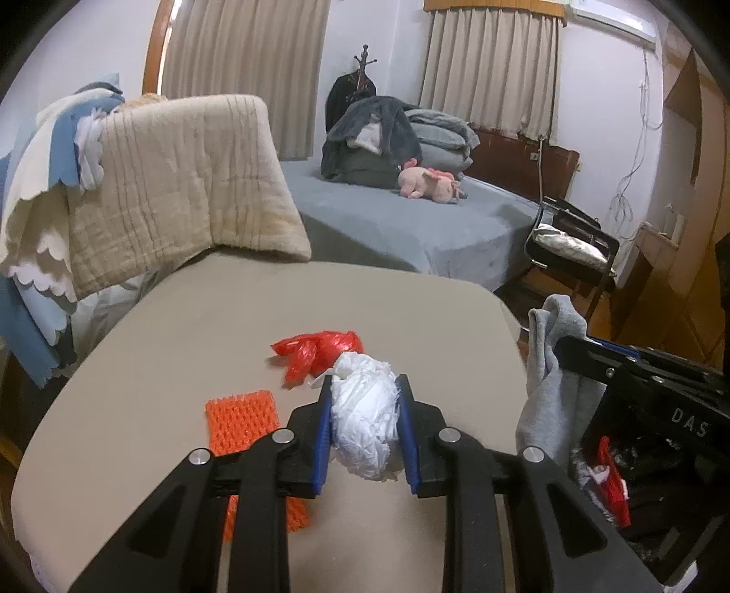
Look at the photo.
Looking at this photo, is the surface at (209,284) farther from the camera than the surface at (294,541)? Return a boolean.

True

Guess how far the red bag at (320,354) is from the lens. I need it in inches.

10.6

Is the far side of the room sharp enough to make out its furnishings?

Yes, the background is clear enough to make out the furnishings, though fine detail is a little soft.

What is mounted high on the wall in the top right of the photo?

It is a white air conditioner unit.

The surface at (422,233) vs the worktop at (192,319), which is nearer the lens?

worktop at (192,319)

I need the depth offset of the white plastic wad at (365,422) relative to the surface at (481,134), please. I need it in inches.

-76.7

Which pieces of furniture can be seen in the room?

Table, bed, chair, coat stand

